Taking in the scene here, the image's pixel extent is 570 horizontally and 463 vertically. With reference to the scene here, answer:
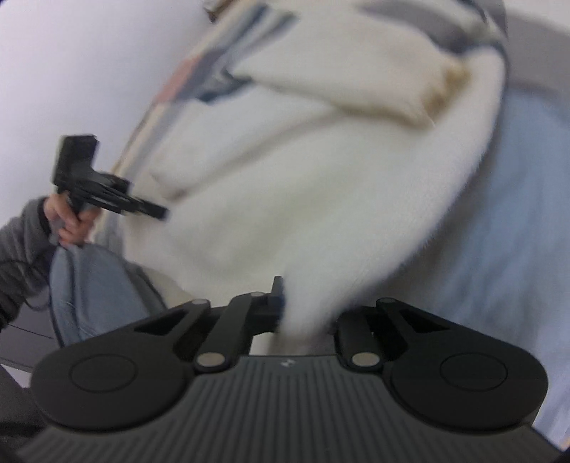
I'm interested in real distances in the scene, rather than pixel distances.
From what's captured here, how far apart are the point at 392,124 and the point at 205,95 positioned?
0.407 meters

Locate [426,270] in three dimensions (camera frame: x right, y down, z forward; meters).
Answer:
(0.085, 0.030, 0.149)

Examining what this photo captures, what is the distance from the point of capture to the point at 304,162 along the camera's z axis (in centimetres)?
22.4

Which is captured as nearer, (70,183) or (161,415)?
(161,415)

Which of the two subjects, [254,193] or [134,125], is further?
[134,125]

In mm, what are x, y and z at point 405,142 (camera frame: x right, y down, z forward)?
(89, -61, 186)

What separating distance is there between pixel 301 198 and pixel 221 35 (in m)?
0.722

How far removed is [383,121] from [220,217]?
0.556 ft

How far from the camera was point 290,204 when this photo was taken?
211mm

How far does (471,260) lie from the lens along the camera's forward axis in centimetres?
14.0

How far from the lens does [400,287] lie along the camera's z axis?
144 mm

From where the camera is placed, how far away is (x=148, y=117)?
2.319 ft

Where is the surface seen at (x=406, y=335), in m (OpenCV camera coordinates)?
(0.032, 0.032, 0.064)

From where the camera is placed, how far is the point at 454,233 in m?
0.151

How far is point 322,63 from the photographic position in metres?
0.247

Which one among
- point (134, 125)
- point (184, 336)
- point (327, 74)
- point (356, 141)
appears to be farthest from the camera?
point (134, 125)

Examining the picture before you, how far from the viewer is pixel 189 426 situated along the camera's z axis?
3.5cm

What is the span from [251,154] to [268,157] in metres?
0.022

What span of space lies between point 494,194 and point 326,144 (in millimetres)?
144

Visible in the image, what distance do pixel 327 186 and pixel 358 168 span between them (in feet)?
0.092

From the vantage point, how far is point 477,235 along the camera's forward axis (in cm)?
14.2

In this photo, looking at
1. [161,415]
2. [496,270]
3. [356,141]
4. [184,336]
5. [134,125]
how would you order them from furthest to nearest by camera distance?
[134,125] > [356,141] > [496,270] > [184,336] > [161,415]

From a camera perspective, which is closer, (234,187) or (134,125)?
(234,187)
